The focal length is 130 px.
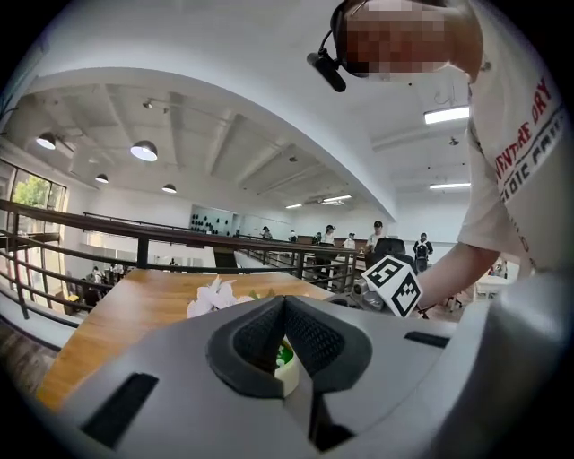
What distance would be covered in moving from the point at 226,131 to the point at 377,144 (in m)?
3.937

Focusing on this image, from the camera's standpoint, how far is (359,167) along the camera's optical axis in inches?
86.27

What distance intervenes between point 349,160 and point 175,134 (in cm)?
488.5

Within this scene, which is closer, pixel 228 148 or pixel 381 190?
pixel 381 190

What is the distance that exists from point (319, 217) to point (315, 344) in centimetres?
675.5

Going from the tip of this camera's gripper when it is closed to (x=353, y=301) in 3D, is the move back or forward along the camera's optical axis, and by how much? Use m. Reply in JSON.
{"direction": "forward", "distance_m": 0.103}

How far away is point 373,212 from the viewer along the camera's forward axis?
521.1 centimetres

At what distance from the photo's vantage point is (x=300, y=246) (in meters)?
1.293

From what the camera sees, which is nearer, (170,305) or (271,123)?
(170,305)

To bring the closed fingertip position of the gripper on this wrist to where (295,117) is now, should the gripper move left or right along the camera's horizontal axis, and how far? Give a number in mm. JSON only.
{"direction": "right", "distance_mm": 101}

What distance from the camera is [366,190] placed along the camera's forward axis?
8.034 feet

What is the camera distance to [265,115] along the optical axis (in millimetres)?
1072

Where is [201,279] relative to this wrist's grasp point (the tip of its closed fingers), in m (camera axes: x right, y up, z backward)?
(-0.451, -0.212, -0.514)

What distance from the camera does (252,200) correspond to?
6472 millimetres

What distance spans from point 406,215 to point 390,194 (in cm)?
130.4

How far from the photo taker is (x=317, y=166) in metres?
4.110

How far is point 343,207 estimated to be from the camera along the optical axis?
6039 mm

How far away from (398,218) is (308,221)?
13.340 feet

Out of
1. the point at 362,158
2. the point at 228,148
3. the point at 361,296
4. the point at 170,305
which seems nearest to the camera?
the point at 361,296

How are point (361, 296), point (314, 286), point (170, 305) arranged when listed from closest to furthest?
point (361, 296) → point (170, 305) → point (314, 286)

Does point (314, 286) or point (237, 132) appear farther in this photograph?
point (237, 132)

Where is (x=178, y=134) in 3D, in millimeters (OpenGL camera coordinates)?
(-3354, 2947, -3048)

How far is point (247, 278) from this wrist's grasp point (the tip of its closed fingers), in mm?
776

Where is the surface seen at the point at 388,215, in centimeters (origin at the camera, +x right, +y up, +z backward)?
(331.3, 43.1, -372.4)

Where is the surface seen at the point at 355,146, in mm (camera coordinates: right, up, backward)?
(1334, 1573, -2177)

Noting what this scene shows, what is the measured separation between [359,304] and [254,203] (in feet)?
21.756

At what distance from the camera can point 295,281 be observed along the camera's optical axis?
2.951 ft
